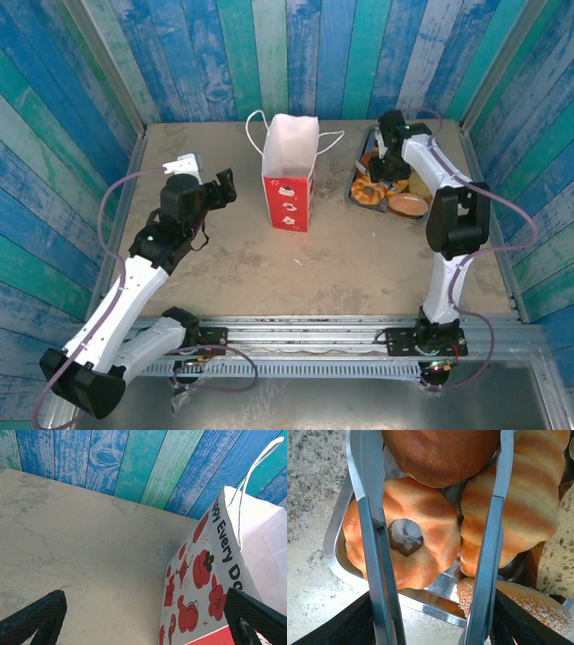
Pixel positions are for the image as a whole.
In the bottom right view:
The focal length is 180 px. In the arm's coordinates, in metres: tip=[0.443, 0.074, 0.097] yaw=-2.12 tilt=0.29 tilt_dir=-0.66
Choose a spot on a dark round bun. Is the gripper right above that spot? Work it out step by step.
Dark round bun: pixel (439, 452)
Spot straight below the gripper: (431, 559)
Offset right in the picture ≈ 0.005 m
Offset up in the picture ≈ 0.083 m
Picture right, in the arm's axes = (cos(yaw), sin(yaw)) = (cos(-2.12), sin(-2.12)) = (-0.522, -0.853)
Picture up, in the arm's axes = (-sin(yaw), cos(yaw)) = (0.853, -0.522)
Move = offset right × picture right + offset up × picture up = 0.005 × (-0.522, -0.853) + 0.083 × (0.853, -0.522) = (0.068, -0.048) m
Target = tip + move = (0.443, 0.074) + (0.068, -0.048) = (0.511, 0.026) m
Length of the move = √(0.068² + (-0.048)²) = 0.083 m
Lined up (within 0.02 m)? 0.083 ≥ 0.02, so no
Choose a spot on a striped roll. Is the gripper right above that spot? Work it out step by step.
Striped roll: pixel (520, 506)
Spot straight below the gripper: (431, 559)
Offset right in the picture ≈ 0.062 m
Offset up in the picture ≈ 0.046 m
Picture right, in the arm's axes = (cos(yaw), sin(yaw)) = (cos(-2.12), sin(-2.12)) = (-0.522, -0.853)
Picture up, in the arm's axes = (-sin(yaw), cos(yaw)) = (0.853, -0.522)
Move = offset right × picture right + offset up × picture up = 0.062 × (-0.522, -0.853) + 0.046 × (0.853, -0.522) = (0.007, -0.077) m
Target = tip + move = (0.443, 0.074) + (0.007, -0.077) = (0.450, -0.003) m
Length of the move = √(0.007² + (-0.077)²) = 0.077 m
Lined up (within 0.02 m)? 0.077 ≥ 0.02, so no
